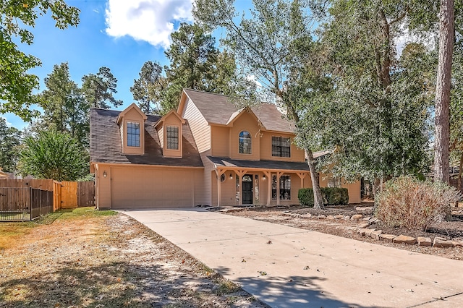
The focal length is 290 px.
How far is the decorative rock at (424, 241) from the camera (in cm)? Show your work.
Opposite edges: (416, 241), (432, 242)
True size: about 31.2 cm
Apparent size = sqrt((432 - 416)^2 + (242 - 241)^2) = 16 px
Distance = focal length * true size / apparent size = 290 * 31.2 / 16 = 565.5 cm
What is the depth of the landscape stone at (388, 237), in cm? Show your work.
Opposite edges: (378, 235), (395, 237)
True size: about 37.1 cm
Apparent size = sqrt((395 - 378)^2 + (237 - 235)^2) = 17 px
Distance = focal length * true size / apparent size = 290 * 37.1 / 17 = 632.9 cm
